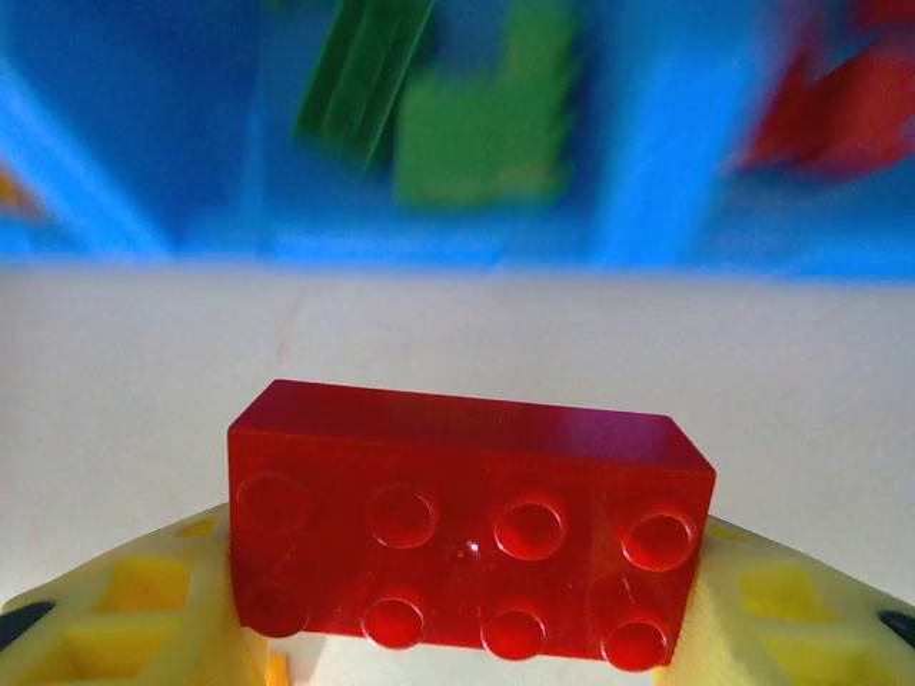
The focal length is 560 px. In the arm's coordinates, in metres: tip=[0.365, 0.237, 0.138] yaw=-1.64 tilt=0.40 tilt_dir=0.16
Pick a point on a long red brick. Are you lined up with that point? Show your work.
Long red brick: at (472, 485)
Going straight down, the gripper lands at: (462, 543)
Gap right in the image ≈ 0.003 m
Gap up in the image ≈ 0.017 m
Image right, in the arm's axes = (cos(yaw), sin(yaw)) = (cos(-1.64), sin(-1.64)) = (-0.069, -0.998)
Image up, in the arm's axes = (-sin(yaw), cos(yaw)) = (0.998, -0.069)
Move = gap right * image right + gap up * image up = 0.003 * (-0.069, -0.998) + 0.017 * (0.998, -0.069) = (0.017, -0.004) m
Goal = tip + move = (0.365, 0.237) + (0.017, -0.004) = (0.382, 0.233) m
Distance to move = sqrt(0.017^2 + (-0.004)^2) = 0.017 m
Lined up (within 0.02 m)? 0.017 < 0.02, so yes
